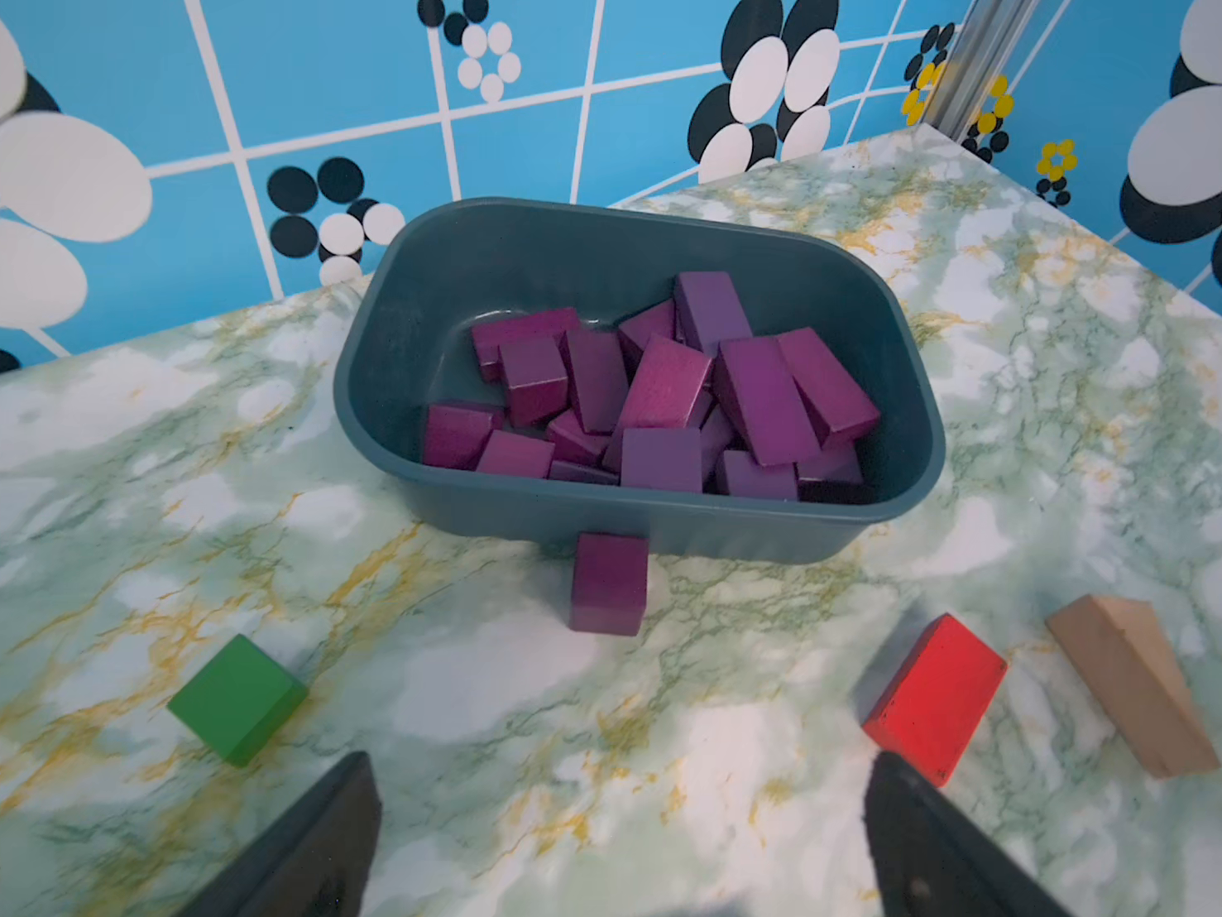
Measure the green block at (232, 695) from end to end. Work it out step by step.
True size ~ 3.3 cm
Endpoints: (203, 668), (273, 732)
Size in pixels = sqrt((273 - 203)**2 + (732 - 668)**2) = 95 px
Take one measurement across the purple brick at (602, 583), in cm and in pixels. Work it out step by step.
True size ~ 2.9 cm
Endpoints: (573, 581), (646, 588)
Size in pixels = sqrt((646 - 573)**2 + (588 - 581)**2) = 73 px
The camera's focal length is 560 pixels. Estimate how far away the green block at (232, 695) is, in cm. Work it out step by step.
Depth = focal length * true size / size in pixels = 560 * 3.3 / 95 = 19.5 cm
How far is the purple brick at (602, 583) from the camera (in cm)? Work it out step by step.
Depth = focal length * true size / size in pixels = 560 * 2.9 / 73 = 22.2 cm
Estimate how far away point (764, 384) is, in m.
0.25
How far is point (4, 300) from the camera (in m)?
0.27
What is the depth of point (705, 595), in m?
0.25
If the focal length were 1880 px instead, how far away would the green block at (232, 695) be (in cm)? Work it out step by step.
Depth = focal length * true size / size in pixels = 1880 * 3.3 / 95 = 65.3 cm
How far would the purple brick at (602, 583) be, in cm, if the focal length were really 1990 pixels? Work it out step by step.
Depth = focal length * true size / size in pixels = 1990 * 2.9 / 73 = 79.1 cm
